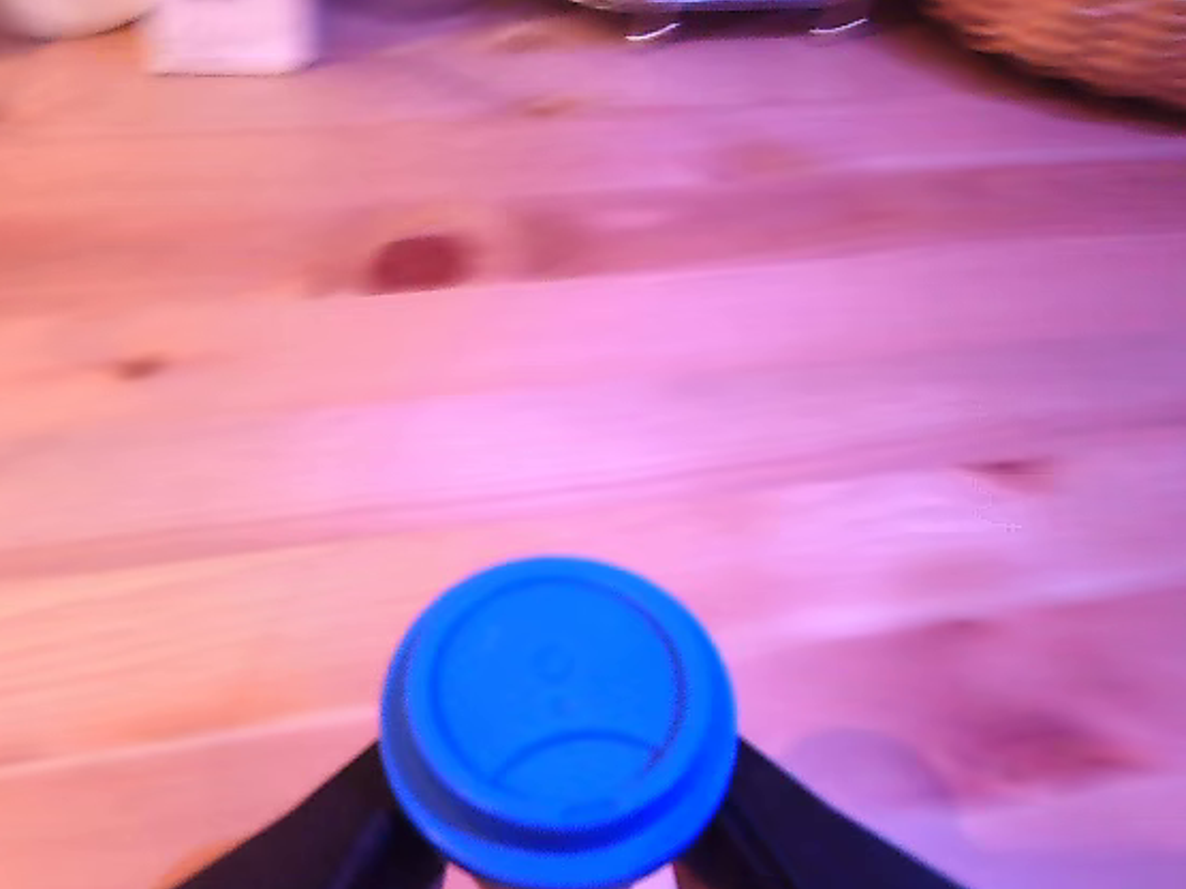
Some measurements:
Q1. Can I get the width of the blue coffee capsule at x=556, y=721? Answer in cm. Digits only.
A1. 3.1

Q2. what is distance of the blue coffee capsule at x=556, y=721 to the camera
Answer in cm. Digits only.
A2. 8.5

